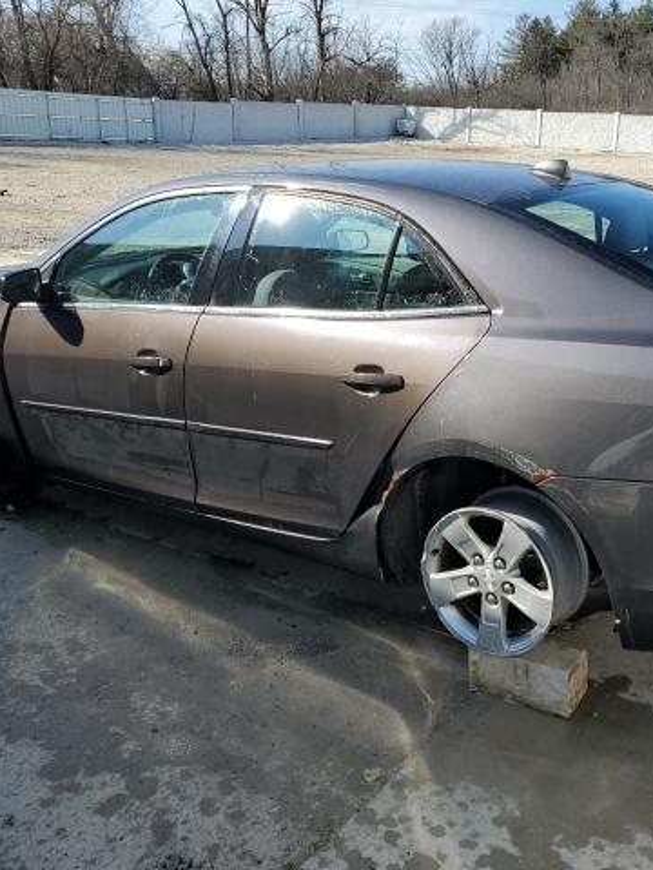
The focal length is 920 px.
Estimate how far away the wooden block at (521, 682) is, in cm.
278.3
